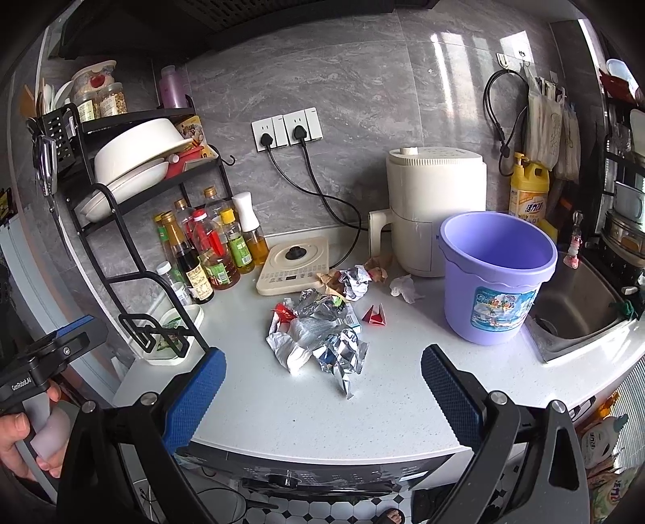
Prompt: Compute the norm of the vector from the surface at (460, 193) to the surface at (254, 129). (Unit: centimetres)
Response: Just about 51.3 cm.

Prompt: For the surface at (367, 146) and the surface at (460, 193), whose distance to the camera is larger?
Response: That would be the surface at (367, 146).

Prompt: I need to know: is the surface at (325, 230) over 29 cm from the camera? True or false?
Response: True

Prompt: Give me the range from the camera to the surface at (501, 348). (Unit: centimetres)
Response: It's 31.5 cm away.

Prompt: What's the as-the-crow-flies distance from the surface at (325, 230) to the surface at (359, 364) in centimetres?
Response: Estimated: 43.7 cm.

